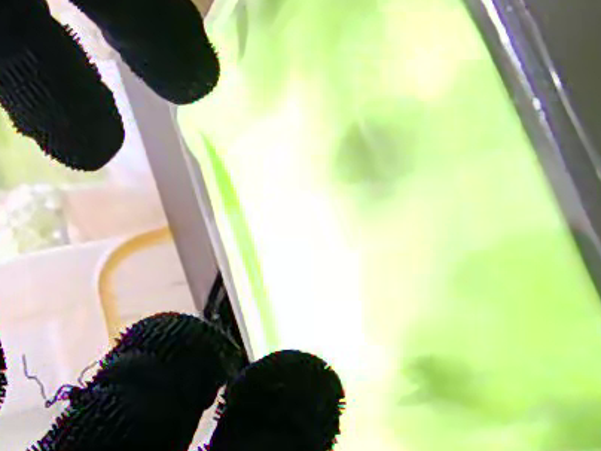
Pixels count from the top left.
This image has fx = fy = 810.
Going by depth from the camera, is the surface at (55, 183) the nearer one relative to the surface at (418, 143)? No
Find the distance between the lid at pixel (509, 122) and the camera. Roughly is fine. Close to 11 cm.
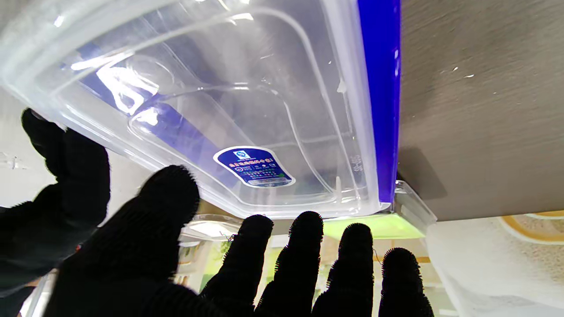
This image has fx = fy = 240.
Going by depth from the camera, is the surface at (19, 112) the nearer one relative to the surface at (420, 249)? Yes
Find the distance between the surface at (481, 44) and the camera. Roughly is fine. Close to 14 cm.
